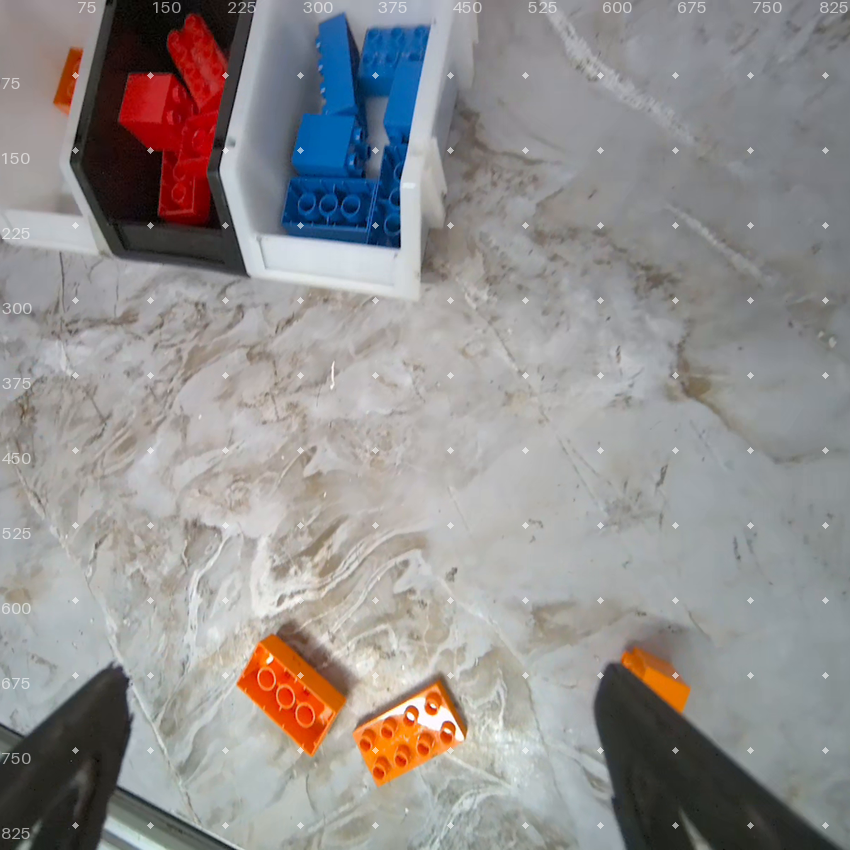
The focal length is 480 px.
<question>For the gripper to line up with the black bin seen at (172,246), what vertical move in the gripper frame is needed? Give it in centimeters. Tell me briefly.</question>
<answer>3.9cm up in the wrist view.</answer>
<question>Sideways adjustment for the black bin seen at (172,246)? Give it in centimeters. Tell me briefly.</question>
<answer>About 13.1cm to the left, I think.</answer>
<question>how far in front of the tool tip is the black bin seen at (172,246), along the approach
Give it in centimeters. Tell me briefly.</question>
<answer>Around 29.4cm to go.</answer>
